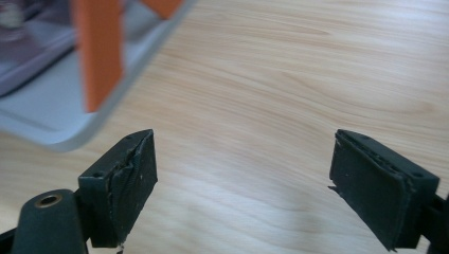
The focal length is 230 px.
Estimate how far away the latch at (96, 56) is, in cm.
15.9
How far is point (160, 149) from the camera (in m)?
0.151
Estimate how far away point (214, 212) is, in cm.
12.7
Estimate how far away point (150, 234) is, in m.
0.124
